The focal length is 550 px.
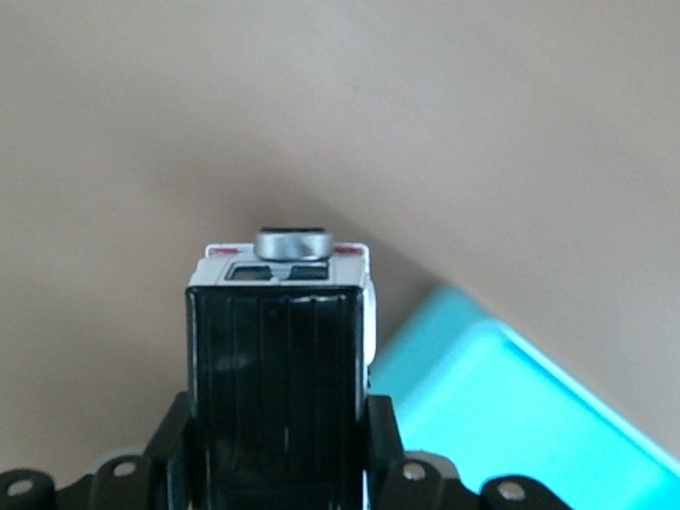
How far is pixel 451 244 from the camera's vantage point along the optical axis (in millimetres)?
367

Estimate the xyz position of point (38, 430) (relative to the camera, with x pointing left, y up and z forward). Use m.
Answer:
(0.217, -0.126, 0.389)

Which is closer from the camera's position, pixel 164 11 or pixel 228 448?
pixel 228 448

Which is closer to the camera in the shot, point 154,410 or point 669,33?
point 669,33

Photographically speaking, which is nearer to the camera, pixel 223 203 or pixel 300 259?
pixel 300 259

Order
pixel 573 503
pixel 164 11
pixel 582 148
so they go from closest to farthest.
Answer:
pixel 164 11 → pixel 582 148 → pixel 573 503

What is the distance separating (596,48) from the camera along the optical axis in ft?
1.117

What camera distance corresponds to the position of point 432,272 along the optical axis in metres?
0.372

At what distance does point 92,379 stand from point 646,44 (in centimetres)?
43.1

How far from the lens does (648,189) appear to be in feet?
1.193

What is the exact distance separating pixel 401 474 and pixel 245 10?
0.970ft

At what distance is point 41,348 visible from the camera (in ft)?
1.227

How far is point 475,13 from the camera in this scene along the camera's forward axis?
1.091 feet

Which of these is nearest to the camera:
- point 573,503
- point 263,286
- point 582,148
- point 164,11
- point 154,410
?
point 263,286

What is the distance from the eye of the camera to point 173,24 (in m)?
0.326

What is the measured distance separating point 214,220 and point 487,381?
220 millimetres

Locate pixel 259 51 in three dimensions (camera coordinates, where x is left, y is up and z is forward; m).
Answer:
(0.050, 0.127, 0.333)

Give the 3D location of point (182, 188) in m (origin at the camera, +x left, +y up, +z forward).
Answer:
(0.103, 0.044, 0.351)

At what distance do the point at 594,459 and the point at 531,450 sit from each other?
0.048 meters

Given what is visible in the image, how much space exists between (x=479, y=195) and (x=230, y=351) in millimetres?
264

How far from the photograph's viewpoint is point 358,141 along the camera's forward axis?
0.349 m

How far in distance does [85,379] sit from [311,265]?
0.303 metres

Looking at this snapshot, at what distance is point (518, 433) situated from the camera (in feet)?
1.321
